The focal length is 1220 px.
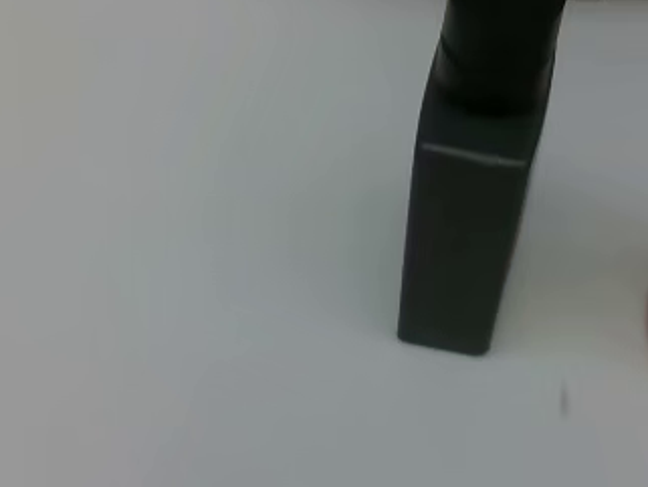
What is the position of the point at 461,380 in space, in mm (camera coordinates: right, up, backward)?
(48, -48, -431)

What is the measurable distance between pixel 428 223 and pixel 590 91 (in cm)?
16.3

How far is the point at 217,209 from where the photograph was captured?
1.555ft

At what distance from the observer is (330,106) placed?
1.660 ft

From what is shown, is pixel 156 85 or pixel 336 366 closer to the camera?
pixel 336 366

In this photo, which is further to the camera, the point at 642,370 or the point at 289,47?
the point at 289,47

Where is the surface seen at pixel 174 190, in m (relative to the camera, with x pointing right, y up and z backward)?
(-0.058, 0.020, -0.479)

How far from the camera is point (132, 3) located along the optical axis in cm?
53.9

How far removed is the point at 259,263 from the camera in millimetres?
460

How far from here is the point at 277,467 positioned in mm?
411

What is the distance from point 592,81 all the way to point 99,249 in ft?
0.71

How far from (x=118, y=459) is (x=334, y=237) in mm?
118

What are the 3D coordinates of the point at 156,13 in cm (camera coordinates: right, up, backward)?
(-7.3, 10.0, -53.6)

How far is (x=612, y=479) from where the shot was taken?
1.341 ft

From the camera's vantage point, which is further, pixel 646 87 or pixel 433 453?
pixel 646 87

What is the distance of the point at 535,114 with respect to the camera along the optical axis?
36.0 centimetres

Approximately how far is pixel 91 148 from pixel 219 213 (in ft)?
0.20

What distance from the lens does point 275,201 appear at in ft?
1.56

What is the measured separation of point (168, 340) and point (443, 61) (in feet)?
0.49

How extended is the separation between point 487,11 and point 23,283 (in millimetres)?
210

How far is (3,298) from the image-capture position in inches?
17.70
